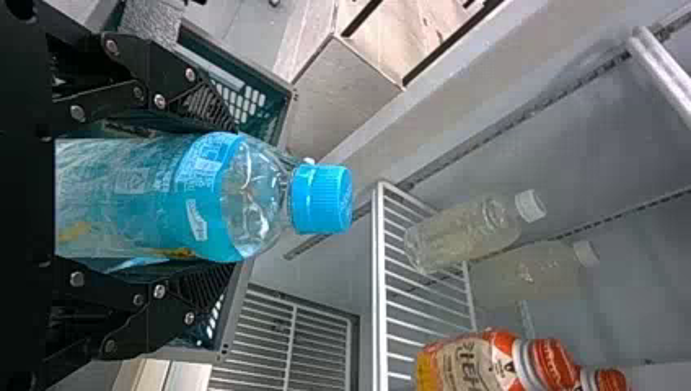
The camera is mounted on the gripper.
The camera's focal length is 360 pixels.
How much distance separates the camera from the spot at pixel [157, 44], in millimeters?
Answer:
126mm.
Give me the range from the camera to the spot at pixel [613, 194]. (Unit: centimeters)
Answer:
47cm.
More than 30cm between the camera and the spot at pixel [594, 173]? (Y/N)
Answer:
Y.
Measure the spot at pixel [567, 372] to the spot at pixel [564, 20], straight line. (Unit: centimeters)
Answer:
28cm.
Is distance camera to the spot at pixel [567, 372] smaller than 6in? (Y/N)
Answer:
N.
